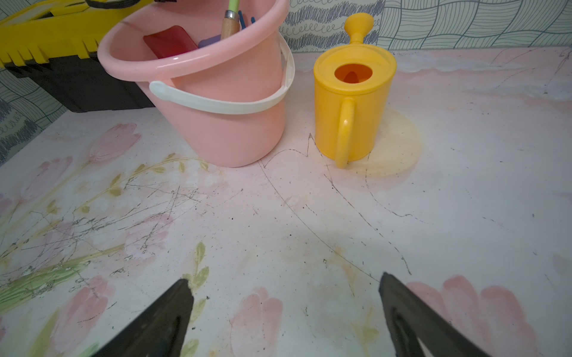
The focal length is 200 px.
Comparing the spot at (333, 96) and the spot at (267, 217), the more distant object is the spot at (267, 217).
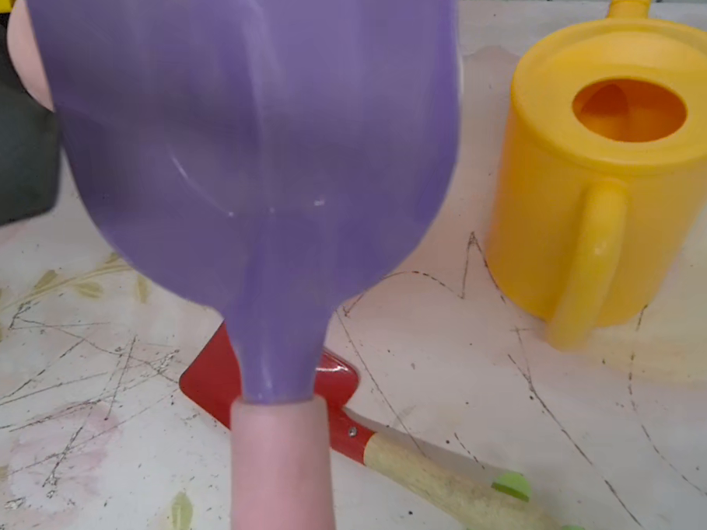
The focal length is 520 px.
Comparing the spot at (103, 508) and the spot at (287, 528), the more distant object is the spot at (103, 508).
